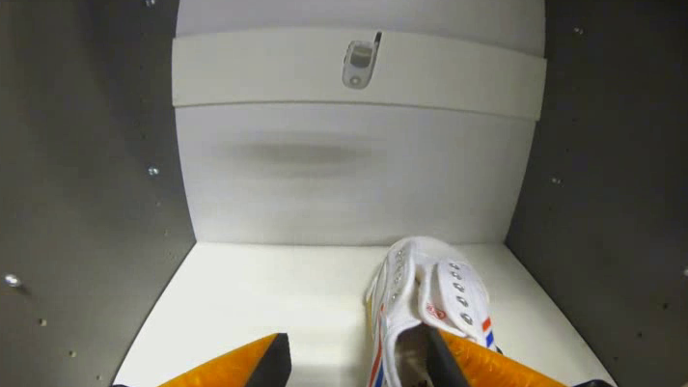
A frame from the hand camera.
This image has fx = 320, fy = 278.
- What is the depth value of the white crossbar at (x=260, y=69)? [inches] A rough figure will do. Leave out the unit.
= 9
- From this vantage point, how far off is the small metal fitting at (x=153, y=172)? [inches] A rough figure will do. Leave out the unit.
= 9
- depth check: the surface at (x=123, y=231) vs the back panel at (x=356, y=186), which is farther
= back panel at (x=356, y=186)
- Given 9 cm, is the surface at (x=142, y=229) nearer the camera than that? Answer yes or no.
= No.
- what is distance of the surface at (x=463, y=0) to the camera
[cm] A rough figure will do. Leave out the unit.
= 22
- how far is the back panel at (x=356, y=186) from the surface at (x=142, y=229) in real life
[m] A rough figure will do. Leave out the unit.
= 0.19
